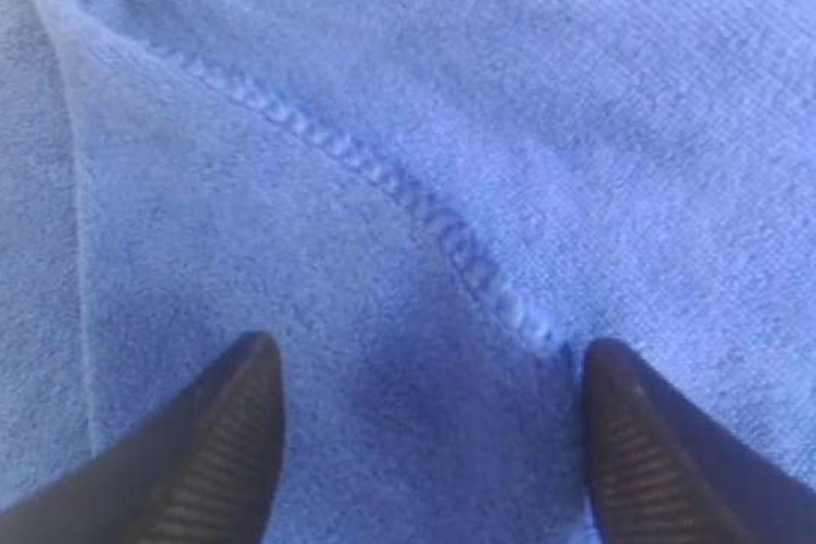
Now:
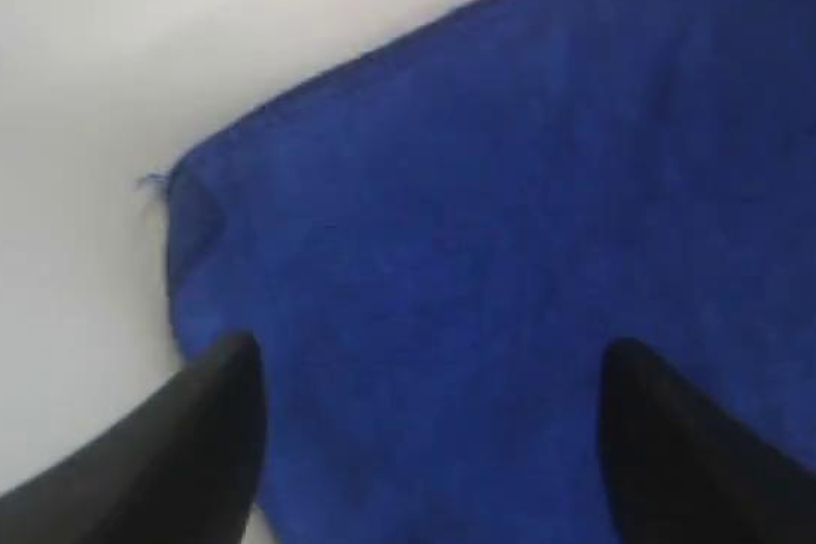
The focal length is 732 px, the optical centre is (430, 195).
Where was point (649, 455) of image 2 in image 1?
on the gripper
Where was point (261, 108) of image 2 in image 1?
out of view
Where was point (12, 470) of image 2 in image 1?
out of view
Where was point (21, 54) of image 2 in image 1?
out of view
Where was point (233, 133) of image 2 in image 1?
out of view
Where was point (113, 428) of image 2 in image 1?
on the gripper
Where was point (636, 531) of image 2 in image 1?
on the gripper
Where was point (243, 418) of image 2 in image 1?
on the gripper
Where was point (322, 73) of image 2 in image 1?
out of view
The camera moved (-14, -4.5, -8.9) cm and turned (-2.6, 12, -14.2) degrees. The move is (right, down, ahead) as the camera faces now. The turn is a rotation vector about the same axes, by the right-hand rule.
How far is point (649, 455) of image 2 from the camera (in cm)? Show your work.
Same point in image 1: it moves with the camera, so can't triangulate
Estimated depth ≈ 9.6 cm
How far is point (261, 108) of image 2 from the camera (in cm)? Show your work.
Same point in image 1: out of view, so can't triangulate
Estimated depth ≈ 24.5 cm
